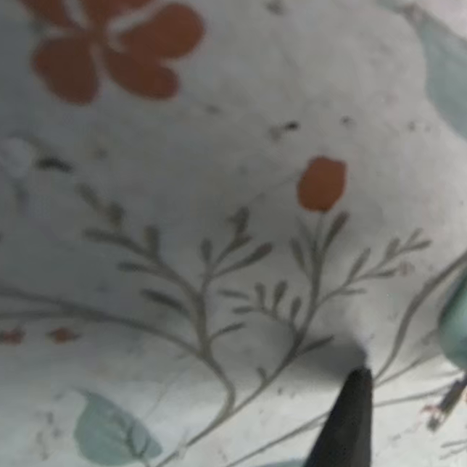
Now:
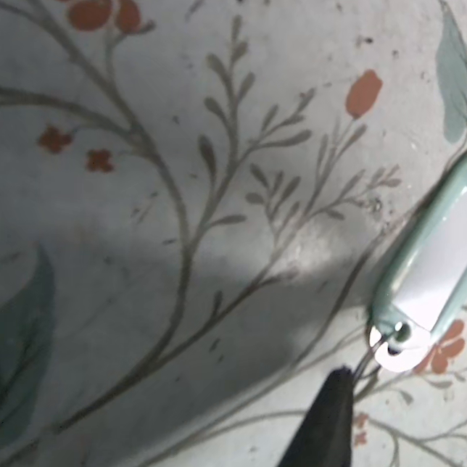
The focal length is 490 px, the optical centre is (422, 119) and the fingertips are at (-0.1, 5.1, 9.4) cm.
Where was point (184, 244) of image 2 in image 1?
[197, 354]
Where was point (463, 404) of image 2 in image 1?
out of view
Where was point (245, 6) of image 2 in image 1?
[78, 171]
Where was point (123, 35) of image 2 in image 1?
out of view
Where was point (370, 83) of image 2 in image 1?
[326, 169]
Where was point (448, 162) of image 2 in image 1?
out of view
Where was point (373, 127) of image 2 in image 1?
[359, 209]
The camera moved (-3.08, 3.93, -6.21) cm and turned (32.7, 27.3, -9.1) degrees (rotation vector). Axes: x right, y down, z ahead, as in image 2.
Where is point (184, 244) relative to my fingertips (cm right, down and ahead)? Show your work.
Match in image 1: (197, 354)
Lens distortion: small
Without the rotation = (197, 354) rotated by (-32.7, -27.3, 9.1) degrees = (-1061, 1383)
Parallax in x = -1061 - 184 = -1245 px
Pixels from centre = -1061 - 422 = -1483 px
Depth = (focal length · move right - pixels from centre · move ahead) / parallax = (490 · (-3.08) - (-1483) · (-6.21)) / (-1245) = (-1509.2 - 9209.43) / (-1245) = -10718.63 / (-1245) = 8.6 cm
Right of the camera = (x - centre x) · depth / focal length = (184 - 422) · 8.6 / 490 = -4.2 cm
Down from the camera = (y - centre y) · depth / focal length = (244 - 119) · 8.6 / 490 = 2.2 cm
Offset = (right, down, depth) - fingertips = (-4.2, 2.2, 8.6) - (-0.1, 5.1, 9.4) = (-4.1, -2.9, -0.8) cm
If I closed now, would that point be between the fingertips? no
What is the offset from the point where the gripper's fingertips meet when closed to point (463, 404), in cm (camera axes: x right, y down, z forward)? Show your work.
Match in image 1: out of view, so can't triangulate
Estimated depth ≈ 13.5 cm
Right of the camera ≈ 1.2 cm
Down from the camera ≈ 7.4 cm
Offset = (right, down, depth) - fingertips = (1.2, 7.4, 13.5) - (-0.1, 5.1, 9.4) = (1.3, 2.3, 4.1) cm
If I closed now, would that point be between the fingertips? no
